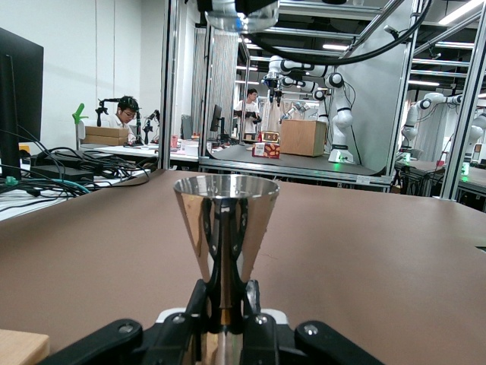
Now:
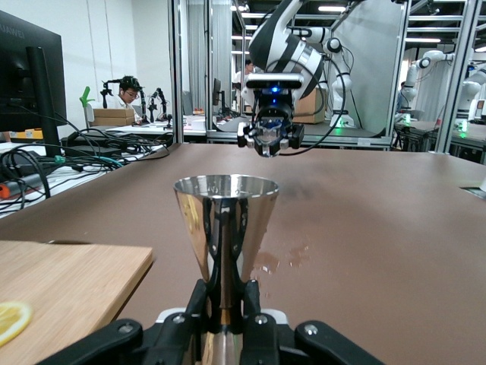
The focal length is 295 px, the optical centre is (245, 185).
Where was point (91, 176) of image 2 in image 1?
[45, 203]
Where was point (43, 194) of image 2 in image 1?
out of view
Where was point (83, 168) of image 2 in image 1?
[41, 192]
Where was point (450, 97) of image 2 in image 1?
[457, 140]
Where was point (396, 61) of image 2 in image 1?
[398, 100]
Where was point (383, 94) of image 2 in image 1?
[384, 132]
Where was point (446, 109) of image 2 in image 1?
[452, 152]
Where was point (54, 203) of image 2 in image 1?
out of view
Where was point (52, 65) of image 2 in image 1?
[28, 76]
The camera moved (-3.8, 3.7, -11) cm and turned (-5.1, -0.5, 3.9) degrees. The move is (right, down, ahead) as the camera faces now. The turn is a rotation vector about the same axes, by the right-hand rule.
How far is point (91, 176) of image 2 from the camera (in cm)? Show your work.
Match in image 1: (45, 203)
Lens distortion: small
With the camera's turn undone = (45, 203) rotated by (5.1, 0.5, -3.9) degrees = (50, 190)
Parallax in x = 50 - 91 = -41 px
Pixels from centre = 50 - 245 = -195 px
Depth = (focal length * move right - pixels from centre * move ahead) / parallax = (295 * (-3.8) - (-195) * (-11)) / (-41) = (-1121 - 2145) / (-41) = -3266 / (-41) = 79.7 cm
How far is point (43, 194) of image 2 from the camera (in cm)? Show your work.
Match in image 1: out of view, so can't triangulate
Depth ≈ 61.4 cm
